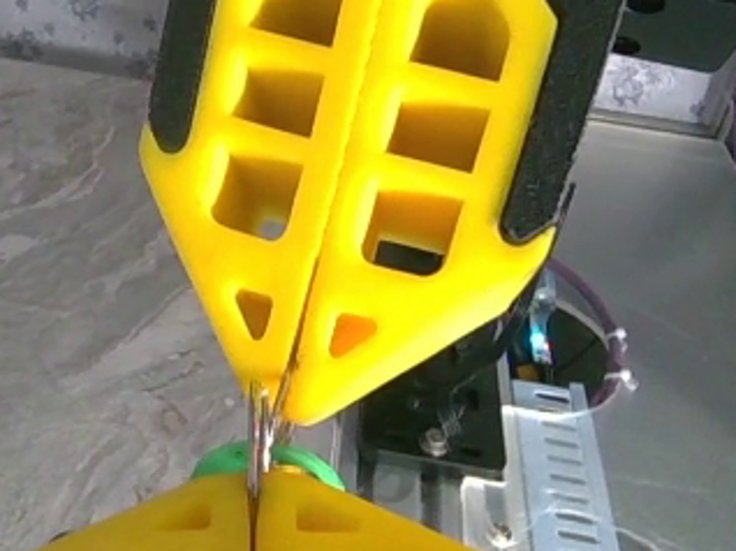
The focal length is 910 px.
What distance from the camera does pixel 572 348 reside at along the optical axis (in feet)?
1.777

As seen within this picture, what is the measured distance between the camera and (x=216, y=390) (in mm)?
460

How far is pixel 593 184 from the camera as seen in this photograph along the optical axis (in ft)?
2.242

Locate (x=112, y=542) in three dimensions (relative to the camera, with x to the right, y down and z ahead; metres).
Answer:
(-0.021, 0.022, 0.076)

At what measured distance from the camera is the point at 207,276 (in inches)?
4.31

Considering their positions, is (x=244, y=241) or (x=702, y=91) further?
(x=702, y=91)

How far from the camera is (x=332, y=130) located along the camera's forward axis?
0.346ft

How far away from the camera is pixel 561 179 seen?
0.104 meters

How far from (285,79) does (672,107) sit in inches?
28.75

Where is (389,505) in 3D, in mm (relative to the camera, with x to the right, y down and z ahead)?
(8, 104, 430)

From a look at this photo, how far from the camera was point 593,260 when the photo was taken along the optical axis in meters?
0.608

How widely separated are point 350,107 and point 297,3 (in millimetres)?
17

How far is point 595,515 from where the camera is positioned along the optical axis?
449 mm

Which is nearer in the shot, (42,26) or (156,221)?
(156,221)

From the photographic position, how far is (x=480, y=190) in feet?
0.344

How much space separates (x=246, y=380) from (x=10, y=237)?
45.5 cm

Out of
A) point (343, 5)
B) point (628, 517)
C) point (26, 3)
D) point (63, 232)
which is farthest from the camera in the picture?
point (26, 3)

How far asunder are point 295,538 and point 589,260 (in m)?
0.550

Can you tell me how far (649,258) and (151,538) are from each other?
0.581 meters

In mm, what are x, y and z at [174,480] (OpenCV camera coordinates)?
(-88, 92, 412)

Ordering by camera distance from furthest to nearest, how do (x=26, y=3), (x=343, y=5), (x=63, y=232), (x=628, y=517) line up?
(x=26, y=3) > (x=63, y=232) > (x=628, y=517) > (x=343, y=5)

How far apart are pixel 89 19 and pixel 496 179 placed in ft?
2.391

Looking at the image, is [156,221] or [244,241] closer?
[244,241]
